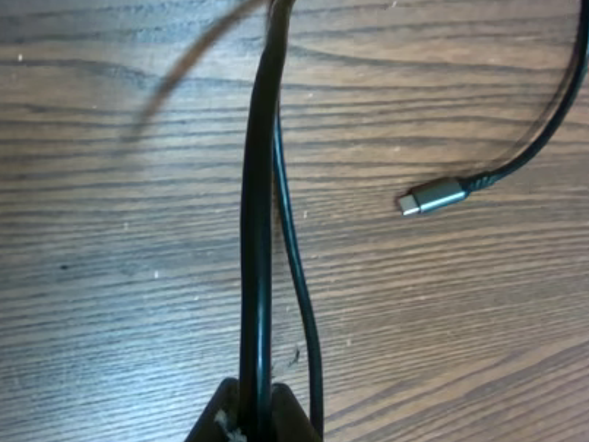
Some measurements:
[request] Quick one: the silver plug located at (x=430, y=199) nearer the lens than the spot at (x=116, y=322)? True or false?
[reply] false
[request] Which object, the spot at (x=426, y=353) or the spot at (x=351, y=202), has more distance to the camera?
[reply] the spot at (x=426, y=353)
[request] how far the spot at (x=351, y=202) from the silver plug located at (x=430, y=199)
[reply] 0.037 metres
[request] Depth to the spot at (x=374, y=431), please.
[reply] 0.250 metres
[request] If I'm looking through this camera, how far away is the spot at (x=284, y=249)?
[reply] 0.199 metres
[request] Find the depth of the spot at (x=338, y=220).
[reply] 0.206 metres
